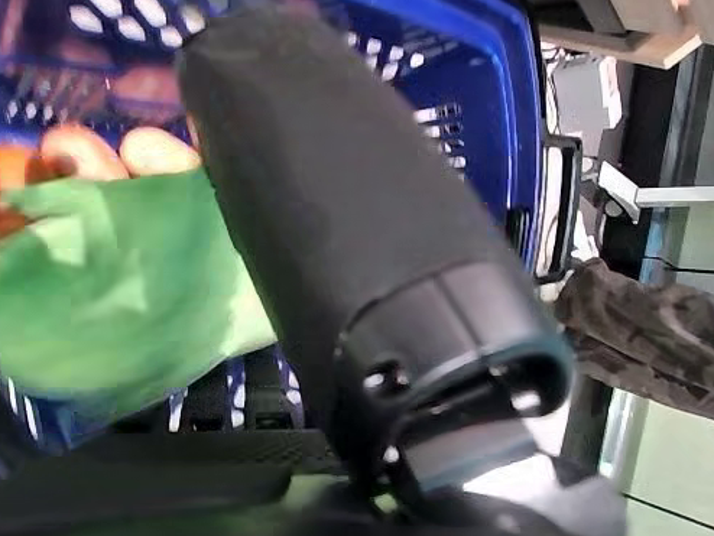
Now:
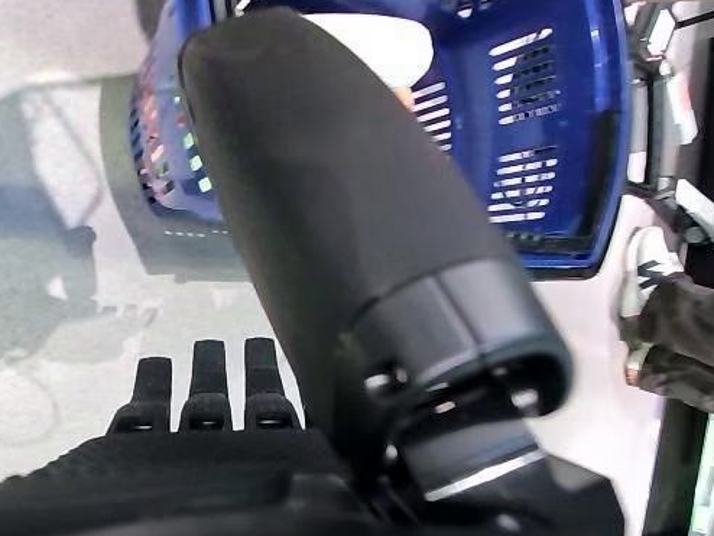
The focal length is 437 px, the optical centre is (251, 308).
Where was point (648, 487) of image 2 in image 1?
[560, 442]
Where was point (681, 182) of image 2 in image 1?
[604, 165]
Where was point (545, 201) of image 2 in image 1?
hidden
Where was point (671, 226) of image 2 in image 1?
[592, 201]
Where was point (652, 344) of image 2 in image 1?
[567, 325]
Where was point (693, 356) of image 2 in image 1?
[602, 339]
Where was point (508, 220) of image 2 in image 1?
hidden
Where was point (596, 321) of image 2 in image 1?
hidden
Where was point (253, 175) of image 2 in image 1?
on the gripper
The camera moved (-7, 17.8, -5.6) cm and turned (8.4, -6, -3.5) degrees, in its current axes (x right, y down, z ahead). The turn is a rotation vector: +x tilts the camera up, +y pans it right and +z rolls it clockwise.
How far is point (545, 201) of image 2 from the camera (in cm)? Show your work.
Same point in image 1: hidden, so can't triangulate
Depth by eye ≈ 45.6 cm
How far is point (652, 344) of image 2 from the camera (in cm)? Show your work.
Same point in image 1: (567, 325)
Lens distortion: small
Corrected for the turn = (567, 325) rotated by (-8.4, 6, 3.5) degrees = (647, 418)
Shift in y = 418 − 344 = 74 px
Pixels from centre = 418 − 308 = 110 px
Depth = (focal length × move down − pixels from centre × move ahead) ÷ shift = (437 × 17.8 − 110 × (-5.6)) ÷ 74 = (7778.6 − (-616)) ÷ 74 = 8394.6 ÷ 74 = 113.4 cm
